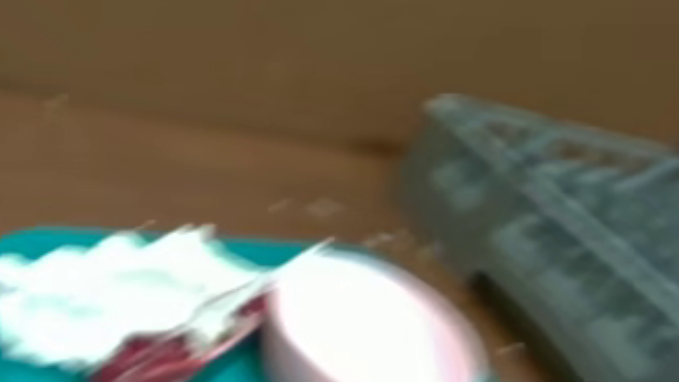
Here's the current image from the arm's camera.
**Depth of the napkin located at x=100, y=293 from the viewer? Reply in plain English.**
Along the camera's viewing axis, the napkin located at x=100, y=293 is 33.4 centimeters out.

**camera to the spot at pixel x=289, y=131 distance pls
Reply in plain English.**
The spot at pixel x=289, y=131 sits 71.5 centimeters from the camera.

**Camera distance of the spot at pixel x=599, y=119? Reply in plain English.**
Looking through the camera, the spot at pixel x=599, y=119 is about 91.2 centimeters away.

**which is nearer, the spot at pixel x=447, y=310 or the spot at pixel x=231, y=275
Reply in plain English.**
Comparing how far the spot at pixel x=447, y=310 and the spot at pixel x=231, y=275 are from the camera, the nearer is the spot at pixel x=231, y=275.

**Between the spot at pixel x=524, y=216 and the spot at pixel x=669, y=376, which is further from where the shot was taken? Reply in plain English.**
Between the spot at pixel x=669, y=376 and the spot at pixel x=524, y=216, the more distant from the lens is the spot at pixel x=524, y=216.

**Please give distance of the napkin located at x=100, y=293 from the spot at pixel x=231, y=275. Reply in plain English.**
The napkin located at x=100, y=293 and the spot at pixel x=231, y=275 are 8.4 centimeters apart.

**What is the depth value of the spot at pixel x=69, y=100? Reply in plain English.**
The spot at pixel x=69, y=100 appears at a camera distance of 58.1 centimeters.

